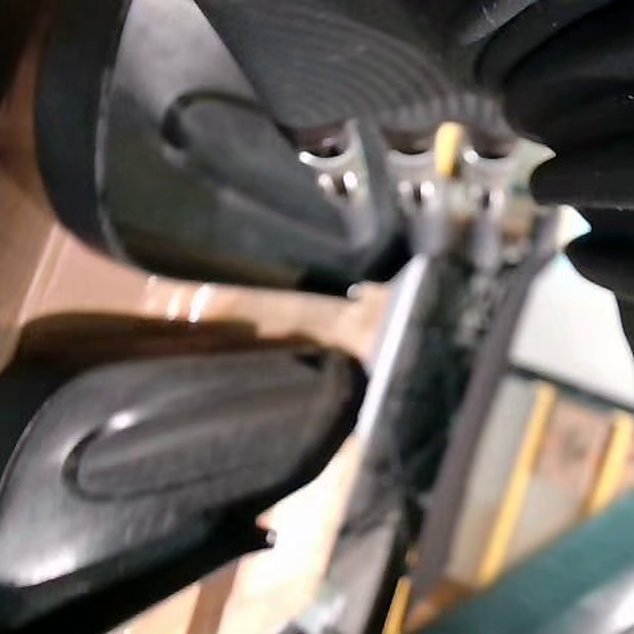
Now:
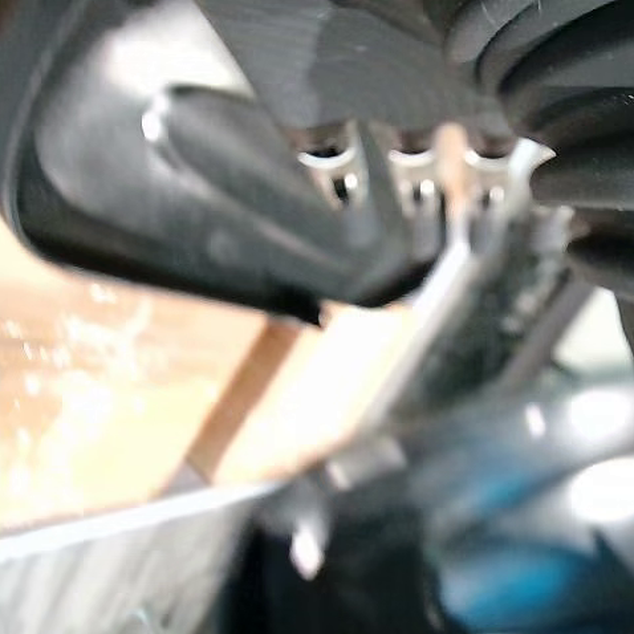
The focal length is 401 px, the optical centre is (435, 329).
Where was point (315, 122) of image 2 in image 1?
on the gripper
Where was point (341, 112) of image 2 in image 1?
on the gripper
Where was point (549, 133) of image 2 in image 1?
on the gripper
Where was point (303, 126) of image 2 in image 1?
on the gripper
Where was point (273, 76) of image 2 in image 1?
on the gripper
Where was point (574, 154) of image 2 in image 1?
on the gripper
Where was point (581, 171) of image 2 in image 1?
on the gripper
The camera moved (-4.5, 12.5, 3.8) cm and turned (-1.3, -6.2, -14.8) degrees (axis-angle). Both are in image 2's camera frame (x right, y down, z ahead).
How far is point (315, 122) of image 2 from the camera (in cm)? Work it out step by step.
In image 1: it moves with the camera, so can't triangulate
Depth ~ 9.0 cm
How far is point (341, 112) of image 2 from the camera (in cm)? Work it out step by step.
In image 1: it moves with the camera, so can't triangulate
Depth ~ 8.8 cm
